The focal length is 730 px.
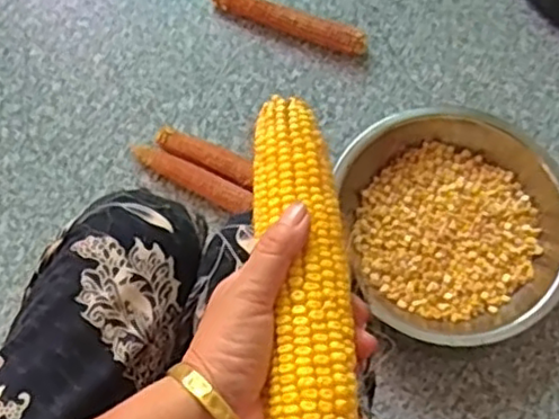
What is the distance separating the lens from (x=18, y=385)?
41.9 centimetres

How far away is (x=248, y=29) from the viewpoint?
3.319ft

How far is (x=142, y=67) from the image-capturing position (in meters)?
0.984

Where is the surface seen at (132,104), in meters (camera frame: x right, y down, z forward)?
(-0.197, -0.141, 0.966)

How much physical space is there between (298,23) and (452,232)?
0.351 meters

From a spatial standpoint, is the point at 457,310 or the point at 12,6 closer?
the point at 457,310

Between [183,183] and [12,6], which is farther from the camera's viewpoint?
[12,6]

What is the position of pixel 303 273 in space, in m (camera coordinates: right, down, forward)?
(0.012, 0.032, 0.367)

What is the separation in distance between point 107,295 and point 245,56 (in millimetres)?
620

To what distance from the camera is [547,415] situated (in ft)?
2.750

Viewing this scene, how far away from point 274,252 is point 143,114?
64.6 centimetres

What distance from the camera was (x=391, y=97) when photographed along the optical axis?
0.970 metres

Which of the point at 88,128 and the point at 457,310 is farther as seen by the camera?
the point at 88,128

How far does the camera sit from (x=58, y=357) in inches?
16.63

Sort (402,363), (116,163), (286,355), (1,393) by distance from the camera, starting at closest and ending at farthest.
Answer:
1. (286,355)
2. (1,393)
3. (402,363)
4. (116,163)

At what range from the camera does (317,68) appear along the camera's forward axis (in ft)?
3.235

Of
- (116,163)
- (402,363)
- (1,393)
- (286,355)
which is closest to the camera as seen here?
(286,355)

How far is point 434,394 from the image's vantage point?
84.1cm

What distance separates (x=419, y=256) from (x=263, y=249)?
54.2 cm

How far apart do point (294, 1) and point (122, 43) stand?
24.9cm

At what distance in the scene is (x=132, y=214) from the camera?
46.0 centimetres

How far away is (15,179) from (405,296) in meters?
0.515

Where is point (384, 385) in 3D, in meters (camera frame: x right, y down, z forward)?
(0.122, 0.204, 0.846)
